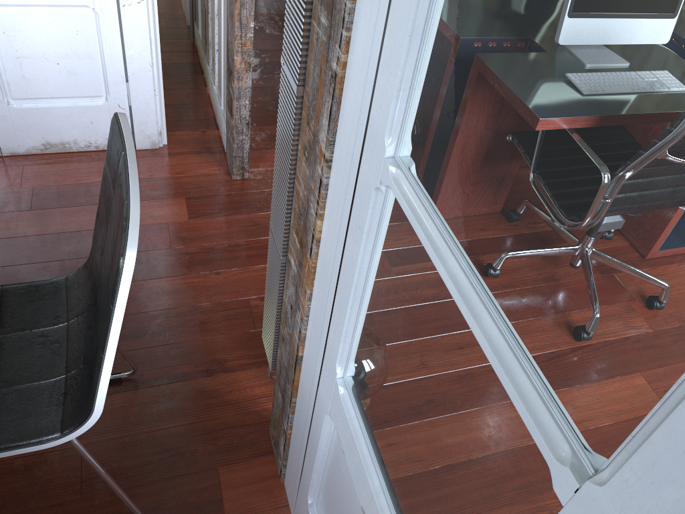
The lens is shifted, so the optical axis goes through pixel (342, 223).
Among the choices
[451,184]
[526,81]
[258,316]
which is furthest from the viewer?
[258,316]

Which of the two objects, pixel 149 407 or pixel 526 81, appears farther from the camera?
pixel 149 407

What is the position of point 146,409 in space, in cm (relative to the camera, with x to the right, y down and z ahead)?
(-56, 53, 169)

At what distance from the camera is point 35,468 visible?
152 centimetres

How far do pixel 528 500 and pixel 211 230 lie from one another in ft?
6.22

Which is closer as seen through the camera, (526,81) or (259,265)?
(526,81)

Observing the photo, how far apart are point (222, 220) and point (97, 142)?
0.69 m

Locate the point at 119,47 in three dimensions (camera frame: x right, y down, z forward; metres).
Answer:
(-0.86, -0.68, 2.28)

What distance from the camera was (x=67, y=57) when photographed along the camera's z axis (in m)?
2.26

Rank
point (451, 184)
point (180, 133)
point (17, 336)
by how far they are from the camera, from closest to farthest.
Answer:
point (451, 184) < point (17, 336) < point (180, 133)

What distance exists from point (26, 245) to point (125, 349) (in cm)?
60

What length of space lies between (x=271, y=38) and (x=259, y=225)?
1.71 meters

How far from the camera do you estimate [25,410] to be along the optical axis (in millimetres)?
1156

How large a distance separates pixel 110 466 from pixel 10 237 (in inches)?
39.1

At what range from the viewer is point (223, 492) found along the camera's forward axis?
1.54 metres

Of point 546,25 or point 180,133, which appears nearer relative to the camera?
point 546,25

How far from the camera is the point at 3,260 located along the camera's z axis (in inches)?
79.7

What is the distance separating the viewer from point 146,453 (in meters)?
1.59

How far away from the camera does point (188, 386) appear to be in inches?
69.3

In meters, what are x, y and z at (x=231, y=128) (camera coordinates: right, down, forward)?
(-0.45, -0.39, 2.39)

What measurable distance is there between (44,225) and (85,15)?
786 millimetres

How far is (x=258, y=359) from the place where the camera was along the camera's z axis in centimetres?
186

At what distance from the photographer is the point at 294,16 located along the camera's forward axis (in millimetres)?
950
